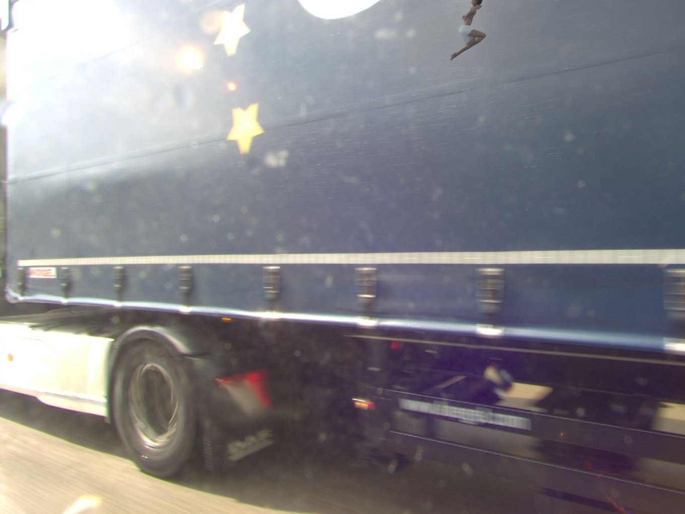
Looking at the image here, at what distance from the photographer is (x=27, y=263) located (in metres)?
5.37

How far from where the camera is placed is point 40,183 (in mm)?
4663

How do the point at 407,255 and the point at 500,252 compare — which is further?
the point at 407,255

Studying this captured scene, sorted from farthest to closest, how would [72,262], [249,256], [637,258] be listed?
[72,262] > [249,256] > [637,258]

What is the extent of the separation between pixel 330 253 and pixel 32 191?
4241 millimetres

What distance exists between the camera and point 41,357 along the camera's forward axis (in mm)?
4616

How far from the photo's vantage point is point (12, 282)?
4.95 m

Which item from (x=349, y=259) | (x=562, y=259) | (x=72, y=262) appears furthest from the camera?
(x=72, y=262)

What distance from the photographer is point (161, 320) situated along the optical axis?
15.3 ft

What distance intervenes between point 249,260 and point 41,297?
2596mm

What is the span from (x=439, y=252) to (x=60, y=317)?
4699mm

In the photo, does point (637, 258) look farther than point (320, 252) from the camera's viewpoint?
No

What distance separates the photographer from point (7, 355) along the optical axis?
5.05 meters

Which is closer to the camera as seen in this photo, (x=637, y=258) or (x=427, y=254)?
(x=637, y=258)

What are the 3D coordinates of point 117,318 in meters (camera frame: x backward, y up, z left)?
(-5.18, -0.58, 2.20)

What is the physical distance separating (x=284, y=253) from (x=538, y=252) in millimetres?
1436

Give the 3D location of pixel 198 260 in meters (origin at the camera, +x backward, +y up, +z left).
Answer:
(-3.31, -0.02, 0.91)

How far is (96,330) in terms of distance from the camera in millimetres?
4287

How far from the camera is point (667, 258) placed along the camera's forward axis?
162 cm

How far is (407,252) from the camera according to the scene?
2.31 m

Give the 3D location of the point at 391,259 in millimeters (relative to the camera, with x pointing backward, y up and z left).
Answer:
(-2300, -11, -234)

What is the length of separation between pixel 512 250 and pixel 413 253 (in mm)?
471

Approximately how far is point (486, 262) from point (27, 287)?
16.1 ft
